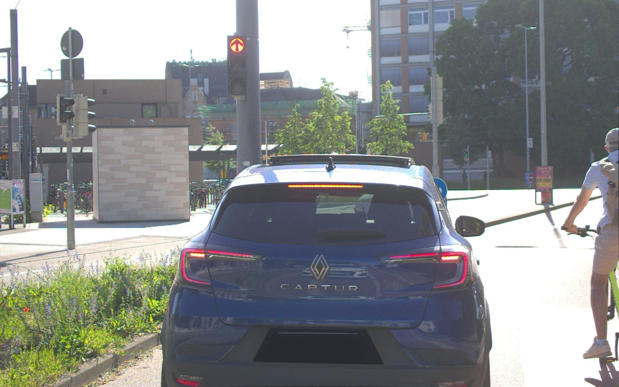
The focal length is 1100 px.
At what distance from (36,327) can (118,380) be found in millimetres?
1303

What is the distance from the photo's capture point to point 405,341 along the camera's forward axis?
5486 millimetres

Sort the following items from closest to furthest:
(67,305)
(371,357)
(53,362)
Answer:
(371,357)
(53,362)
(67,305)

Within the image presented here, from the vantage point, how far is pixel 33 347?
8.24 metres

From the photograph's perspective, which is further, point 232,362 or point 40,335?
point 40,335

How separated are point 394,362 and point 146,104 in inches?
2608

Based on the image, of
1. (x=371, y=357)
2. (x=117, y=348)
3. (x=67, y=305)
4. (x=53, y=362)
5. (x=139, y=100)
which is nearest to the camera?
(x=371, y=357)

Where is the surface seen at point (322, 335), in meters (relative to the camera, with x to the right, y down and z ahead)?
(0.07, 0.72, 5.52)

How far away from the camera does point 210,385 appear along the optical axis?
5.65m

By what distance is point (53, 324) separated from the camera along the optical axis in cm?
930

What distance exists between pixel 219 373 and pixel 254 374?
0.22m

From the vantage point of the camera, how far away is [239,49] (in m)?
14.7

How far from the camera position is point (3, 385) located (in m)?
6.84

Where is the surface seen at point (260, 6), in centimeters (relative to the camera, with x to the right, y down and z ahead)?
(-63, -246, 1494)

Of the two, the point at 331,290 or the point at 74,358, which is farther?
the point at 74,358

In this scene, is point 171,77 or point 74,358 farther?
point 171,77

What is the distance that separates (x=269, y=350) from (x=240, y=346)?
291 millimetres

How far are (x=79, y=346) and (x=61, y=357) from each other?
33 centimetres

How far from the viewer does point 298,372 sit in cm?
555

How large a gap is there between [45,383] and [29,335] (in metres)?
1.59

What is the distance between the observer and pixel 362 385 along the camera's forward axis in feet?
18.0

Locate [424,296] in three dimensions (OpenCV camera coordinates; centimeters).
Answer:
(59, 53, 556)

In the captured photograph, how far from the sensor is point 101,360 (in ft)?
26.8
